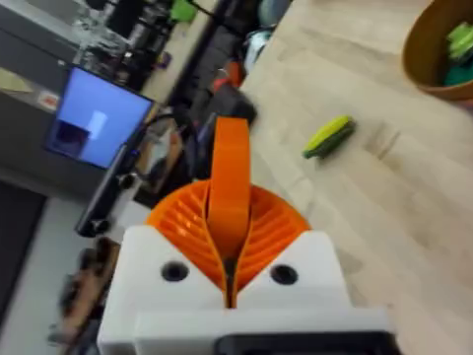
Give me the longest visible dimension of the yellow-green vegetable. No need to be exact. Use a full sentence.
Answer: Lengthwise, the yellow-green vegetable comes in at around 88 millimeters.
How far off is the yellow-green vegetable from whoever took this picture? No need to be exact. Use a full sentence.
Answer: The camera is separated from the yellow-green vegetable by 559 millimeters.
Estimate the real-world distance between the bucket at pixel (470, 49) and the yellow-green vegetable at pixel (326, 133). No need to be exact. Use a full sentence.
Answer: The estimated distance from the yellow-green vegetable to the bucket is 218 millimeters.
